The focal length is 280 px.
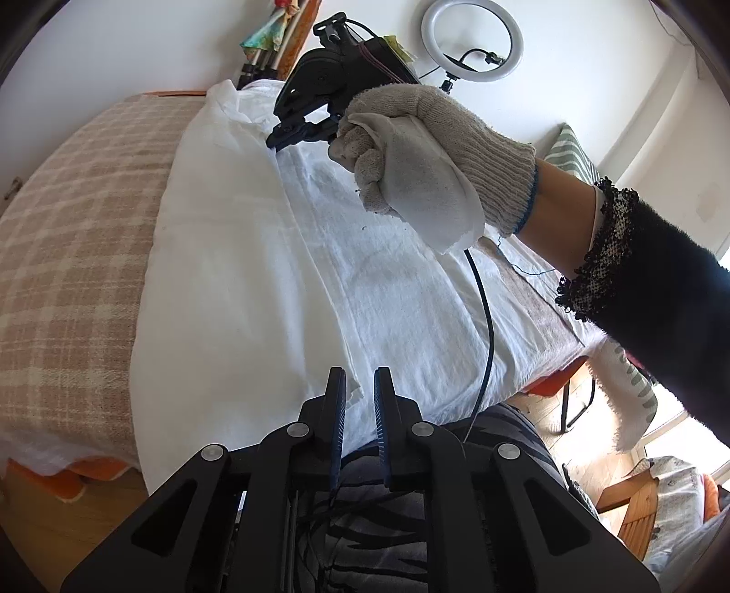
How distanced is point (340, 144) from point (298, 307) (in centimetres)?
10.6

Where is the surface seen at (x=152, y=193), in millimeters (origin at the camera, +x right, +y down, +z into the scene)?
(-161, -84, 162)

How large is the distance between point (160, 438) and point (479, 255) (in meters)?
0.318

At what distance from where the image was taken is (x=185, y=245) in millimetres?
138

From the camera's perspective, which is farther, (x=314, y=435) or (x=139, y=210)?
(x=139, y=210)

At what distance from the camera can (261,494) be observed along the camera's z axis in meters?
0.051

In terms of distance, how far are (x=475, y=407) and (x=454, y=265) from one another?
129mm

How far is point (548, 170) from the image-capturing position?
0.384 feet

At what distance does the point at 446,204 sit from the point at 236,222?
0.129 metres

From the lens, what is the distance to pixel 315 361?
135 millimetres

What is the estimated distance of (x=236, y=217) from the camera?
167 millimetres

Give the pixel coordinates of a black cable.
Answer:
(490, 329)

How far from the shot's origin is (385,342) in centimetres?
16.6

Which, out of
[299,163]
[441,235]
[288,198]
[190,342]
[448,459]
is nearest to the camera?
[448,459]

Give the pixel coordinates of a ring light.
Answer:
(472, 41)

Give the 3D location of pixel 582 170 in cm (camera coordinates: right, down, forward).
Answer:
(83.3, -49.0, 70.8)

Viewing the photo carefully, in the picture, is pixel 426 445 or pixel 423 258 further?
pixel 423 258

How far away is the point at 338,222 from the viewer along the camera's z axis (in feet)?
0.722

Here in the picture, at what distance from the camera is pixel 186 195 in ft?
0.523
